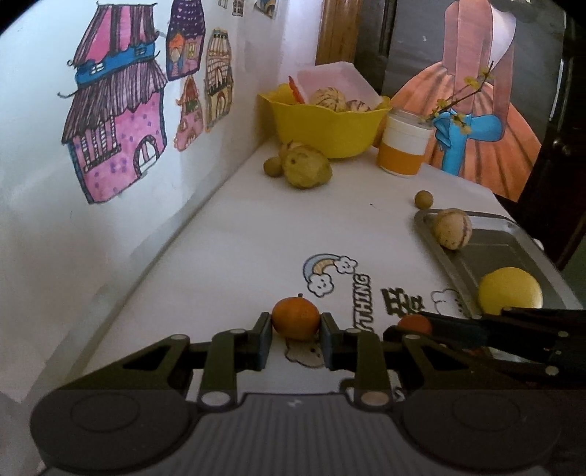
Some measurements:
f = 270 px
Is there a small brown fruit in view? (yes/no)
yes
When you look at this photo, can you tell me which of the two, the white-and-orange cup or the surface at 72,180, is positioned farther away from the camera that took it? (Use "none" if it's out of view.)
the white-and-orange cup
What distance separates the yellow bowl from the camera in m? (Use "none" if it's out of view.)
0.349 m
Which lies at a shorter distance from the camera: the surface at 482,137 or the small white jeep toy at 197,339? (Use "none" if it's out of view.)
none
